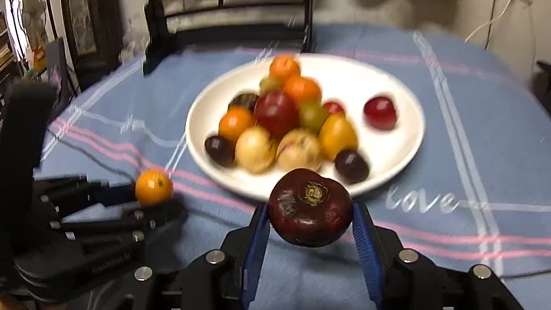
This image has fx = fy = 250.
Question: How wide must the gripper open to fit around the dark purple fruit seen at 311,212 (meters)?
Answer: Around 0.041 meters.

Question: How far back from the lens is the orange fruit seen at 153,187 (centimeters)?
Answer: Around 16.4 centimeters.

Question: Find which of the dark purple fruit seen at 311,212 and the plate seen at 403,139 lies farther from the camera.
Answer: The plate.

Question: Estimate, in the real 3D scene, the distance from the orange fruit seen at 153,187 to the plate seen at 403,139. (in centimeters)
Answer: Around 23.1 centimeters.

